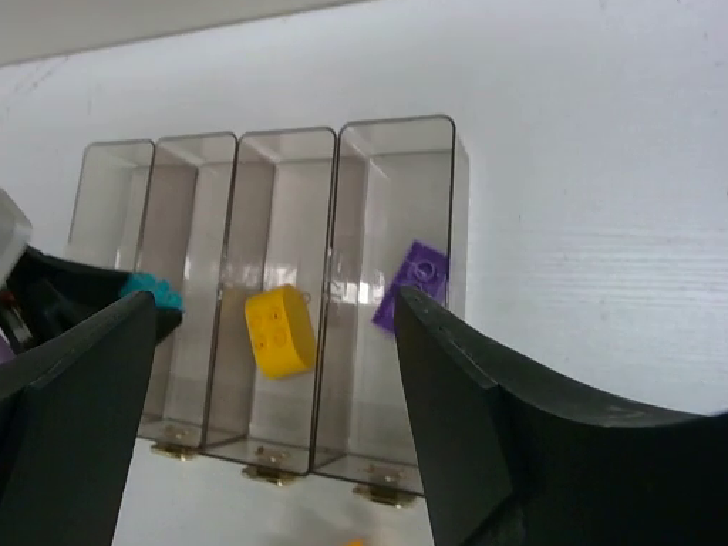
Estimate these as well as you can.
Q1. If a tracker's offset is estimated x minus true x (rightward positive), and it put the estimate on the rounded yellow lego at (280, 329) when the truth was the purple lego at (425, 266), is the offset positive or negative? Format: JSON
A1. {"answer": "negative"}

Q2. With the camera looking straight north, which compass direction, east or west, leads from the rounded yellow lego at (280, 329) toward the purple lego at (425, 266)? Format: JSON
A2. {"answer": "east"}

